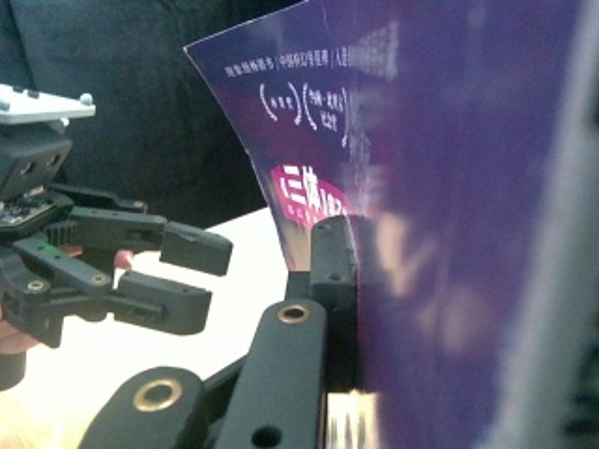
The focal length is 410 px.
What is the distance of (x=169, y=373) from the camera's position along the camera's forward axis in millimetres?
65

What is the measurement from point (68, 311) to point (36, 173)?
7.5 centimetres

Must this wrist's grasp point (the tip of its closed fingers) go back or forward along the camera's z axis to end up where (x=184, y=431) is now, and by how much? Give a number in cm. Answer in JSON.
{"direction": "back", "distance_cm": 5.6}

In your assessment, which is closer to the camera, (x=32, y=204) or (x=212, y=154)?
(x=32, y=204)

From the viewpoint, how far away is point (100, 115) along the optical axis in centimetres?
112.5

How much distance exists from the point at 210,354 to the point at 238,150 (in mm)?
1106

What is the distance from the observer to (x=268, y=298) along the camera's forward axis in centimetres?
44.1

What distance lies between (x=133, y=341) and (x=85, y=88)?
0.924m

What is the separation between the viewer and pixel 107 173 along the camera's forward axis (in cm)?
118.0

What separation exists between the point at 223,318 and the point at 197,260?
18.4 cm

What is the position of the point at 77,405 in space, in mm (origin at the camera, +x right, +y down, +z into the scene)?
(-173, 142, 330)

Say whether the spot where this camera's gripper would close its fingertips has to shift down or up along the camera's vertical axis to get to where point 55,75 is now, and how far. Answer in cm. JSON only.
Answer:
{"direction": "up", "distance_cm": 37.7}

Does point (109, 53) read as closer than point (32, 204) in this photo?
No

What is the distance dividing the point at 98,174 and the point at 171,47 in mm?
411

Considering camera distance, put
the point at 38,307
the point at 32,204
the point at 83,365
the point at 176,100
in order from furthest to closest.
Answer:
the point at 176,100
the point at 83,365
the point at 32,204
the point at 38,307

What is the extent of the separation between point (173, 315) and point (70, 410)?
0.703 ft

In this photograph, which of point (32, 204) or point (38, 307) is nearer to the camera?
point (38, 307)

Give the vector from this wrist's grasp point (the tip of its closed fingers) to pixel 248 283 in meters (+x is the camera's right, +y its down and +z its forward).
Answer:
(-0.075, 0.061, 0.360)

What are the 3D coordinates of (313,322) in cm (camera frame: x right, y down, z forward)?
(0.3, 1.8, 7.5)

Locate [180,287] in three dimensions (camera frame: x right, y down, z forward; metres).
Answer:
(-0.052, 0.028, 0.184)

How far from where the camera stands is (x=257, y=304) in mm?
434

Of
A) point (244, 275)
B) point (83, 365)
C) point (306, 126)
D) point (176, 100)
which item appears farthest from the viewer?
point (176, 100)

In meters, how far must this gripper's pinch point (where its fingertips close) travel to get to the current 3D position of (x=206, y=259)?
0.154

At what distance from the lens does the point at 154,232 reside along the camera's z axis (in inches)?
9.76

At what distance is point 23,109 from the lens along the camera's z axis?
184 mm

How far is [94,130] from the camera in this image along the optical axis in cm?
112.9

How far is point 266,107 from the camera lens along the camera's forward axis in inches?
5.42
